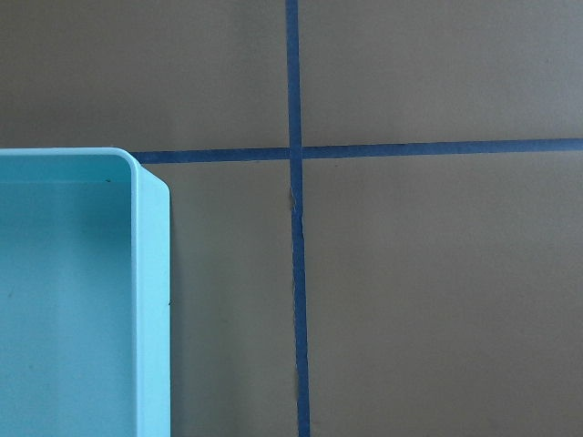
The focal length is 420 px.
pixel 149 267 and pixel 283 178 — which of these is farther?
pixel 283 178

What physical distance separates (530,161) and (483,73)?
86 mm

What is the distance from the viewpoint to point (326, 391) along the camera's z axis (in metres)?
0.36

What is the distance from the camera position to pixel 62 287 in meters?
0.35

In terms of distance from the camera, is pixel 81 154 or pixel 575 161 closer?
pixel 81 154

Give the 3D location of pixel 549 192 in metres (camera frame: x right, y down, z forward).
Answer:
(0.222, -0.021, 0.360)

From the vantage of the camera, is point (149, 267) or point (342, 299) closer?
point (149, 267)

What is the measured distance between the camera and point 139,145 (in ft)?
1.17

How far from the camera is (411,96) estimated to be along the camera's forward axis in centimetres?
35.8

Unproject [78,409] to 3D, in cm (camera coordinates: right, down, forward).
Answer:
(-17.6, 15.9, 34.6)

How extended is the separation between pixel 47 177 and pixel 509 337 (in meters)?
0.41

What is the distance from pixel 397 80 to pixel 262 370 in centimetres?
27.2

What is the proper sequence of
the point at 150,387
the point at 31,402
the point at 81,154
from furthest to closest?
1. the point at 31,402
2. the point at 150,387
3. the point at 81,154

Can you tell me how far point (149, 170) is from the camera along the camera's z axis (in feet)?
1.17

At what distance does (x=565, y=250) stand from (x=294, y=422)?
27.5 cm

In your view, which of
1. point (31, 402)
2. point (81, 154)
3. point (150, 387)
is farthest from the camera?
point (31, 402)

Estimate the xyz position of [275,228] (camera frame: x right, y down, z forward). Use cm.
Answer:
(-1.4, 0.9, 35.7)

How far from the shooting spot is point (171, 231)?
0.36 meters

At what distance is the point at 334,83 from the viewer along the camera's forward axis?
357 millimetres

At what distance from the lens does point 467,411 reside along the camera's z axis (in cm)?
35.9

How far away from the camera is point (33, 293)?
347 millimetres

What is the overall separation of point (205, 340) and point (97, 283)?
0.334ft

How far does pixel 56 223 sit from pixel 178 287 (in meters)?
0.11
